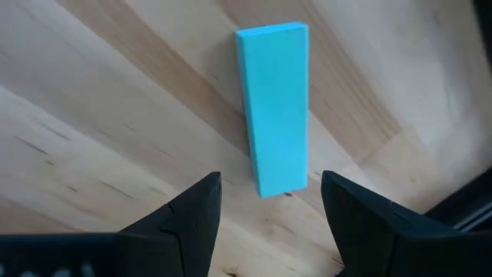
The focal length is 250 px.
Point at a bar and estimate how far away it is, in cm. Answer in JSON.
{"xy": [273, 106], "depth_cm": 11.7}
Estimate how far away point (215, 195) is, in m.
0.09
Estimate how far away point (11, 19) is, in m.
0.09
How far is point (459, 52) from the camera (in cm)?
14.4
